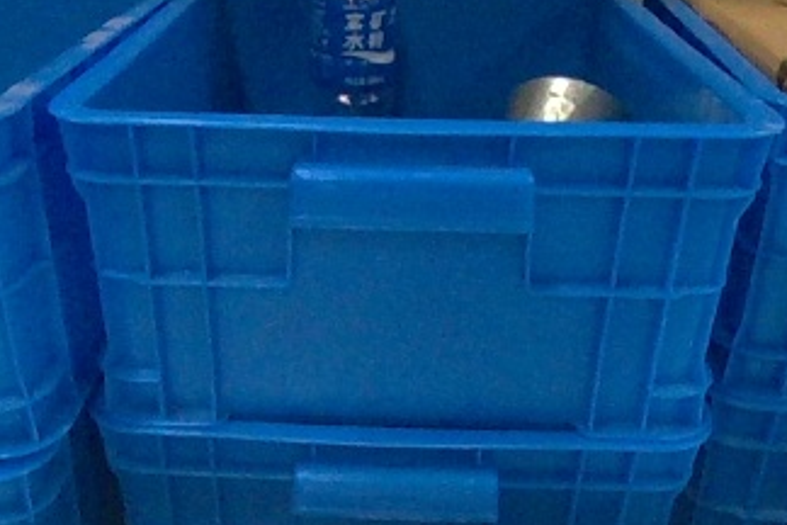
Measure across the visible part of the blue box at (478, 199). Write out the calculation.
Physical size ≈ 29.1 cm
Edge pixels: (81, 188), (744, 207)
Size in the image = √((744 − 81)² + (207 − 188)²) = 663 px
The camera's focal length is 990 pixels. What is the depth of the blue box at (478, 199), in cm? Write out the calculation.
Depth = focal length × physical size ÷ size in the image = 990 × 29.1 ÷ 663 = 43.5 cm
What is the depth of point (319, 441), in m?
0.49
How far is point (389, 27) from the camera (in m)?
0.71
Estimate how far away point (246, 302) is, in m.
0.46
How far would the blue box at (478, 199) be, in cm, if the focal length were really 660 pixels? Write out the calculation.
Depth = focal length × physical size ÷ size in the image = 660 × 29.1 ÷ 663 = 29.0 cm
